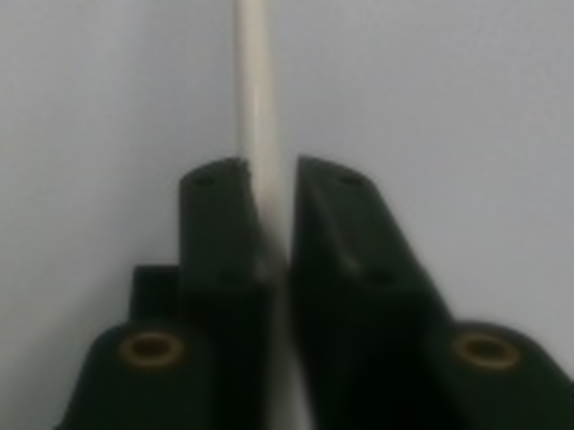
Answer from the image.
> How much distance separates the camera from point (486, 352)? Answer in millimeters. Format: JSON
{"answer_mm": 75}
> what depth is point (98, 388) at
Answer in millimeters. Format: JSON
{"answer_mm": 64}
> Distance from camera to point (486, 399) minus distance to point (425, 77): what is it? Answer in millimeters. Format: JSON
{"answer_mm": -110}
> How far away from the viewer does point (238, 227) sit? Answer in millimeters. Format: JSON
{"answer_mm": 87}
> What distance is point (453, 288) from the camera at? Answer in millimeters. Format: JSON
{"answer_mm": 154}
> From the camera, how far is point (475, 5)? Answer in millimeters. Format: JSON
{"answer_mm": 190}
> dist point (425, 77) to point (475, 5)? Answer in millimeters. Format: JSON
{"answer_mm": 27}
